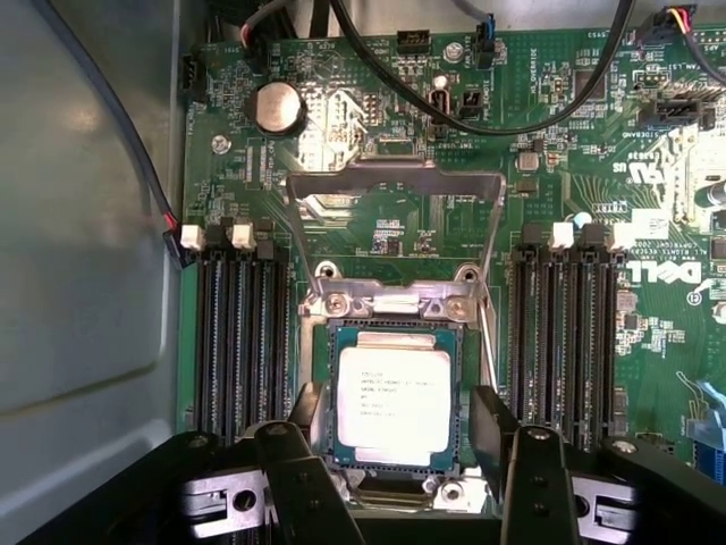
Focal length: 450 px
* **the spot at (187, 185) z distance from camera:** 190 mm
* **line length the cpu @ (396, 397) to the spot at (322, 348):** 35 mm
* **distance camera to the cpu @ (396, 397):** 170 mm
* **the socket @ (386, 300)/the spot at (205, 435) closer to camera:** the spot at (205, 435)
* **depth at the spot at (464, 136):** 177 mm
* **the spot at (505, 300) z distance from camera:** 174 mm
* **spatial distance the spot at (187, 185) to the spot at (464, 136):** 117 mm
